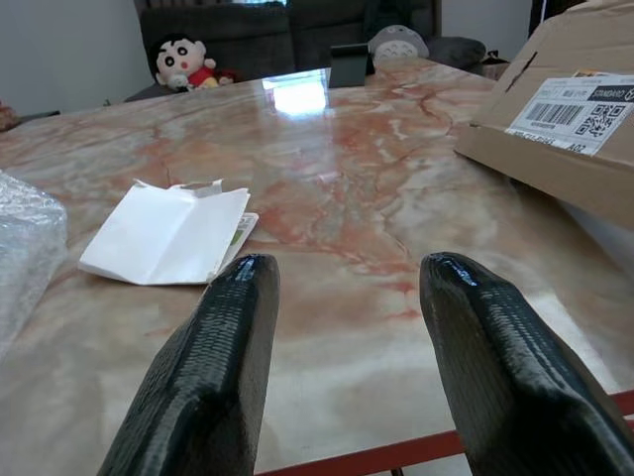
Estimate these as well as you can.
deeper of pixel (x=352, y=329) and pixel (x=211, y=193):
Pixel (x=211, y=193)
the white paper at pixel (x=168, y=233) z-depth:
0.285 metres
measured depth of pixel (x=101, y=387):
0.195 metres
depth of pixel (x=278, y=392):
0.180 metres
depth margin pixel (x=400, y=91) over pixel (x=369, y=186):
0.280 metres
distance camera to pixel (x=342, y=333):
0.204 metres
